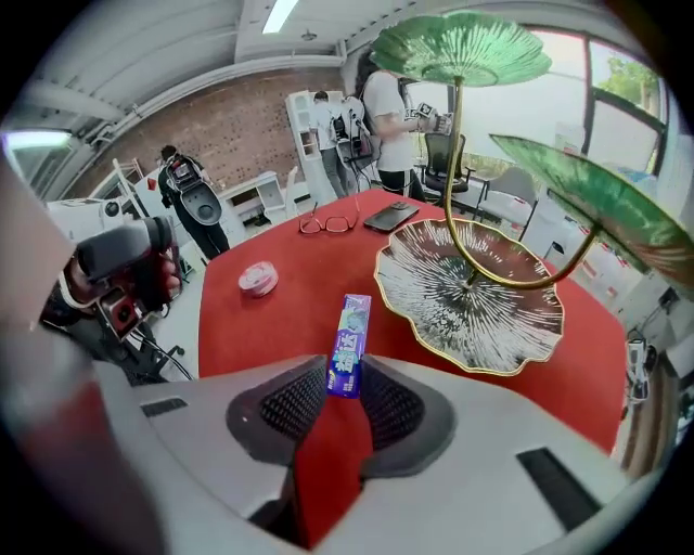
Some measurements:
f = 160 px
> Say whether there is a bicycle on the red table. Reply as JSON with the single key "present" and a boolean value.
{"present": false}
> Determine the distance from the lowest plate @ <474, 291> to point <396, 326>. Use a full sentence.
The 3D distance between the lowest plate @ <474, 291> and point <396, 326> comes to 0.119 meters.
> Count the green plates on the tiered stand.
There are two green plates.
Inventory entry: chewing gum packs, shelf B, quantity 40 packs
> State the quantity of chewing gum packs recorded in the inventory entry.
40 packs
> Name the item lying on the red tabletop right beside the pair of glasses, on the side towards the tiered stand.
a dark smartphone
